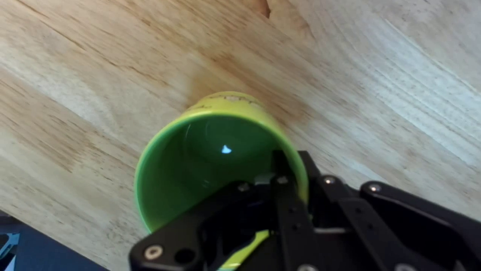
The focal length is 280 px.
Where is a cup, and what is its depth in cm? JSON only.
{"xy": [209, 151], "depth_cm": 22.2}
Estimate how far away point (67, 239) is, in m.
0.262
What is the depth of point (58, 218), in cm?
25.7
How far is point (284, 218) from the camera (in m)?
0.094
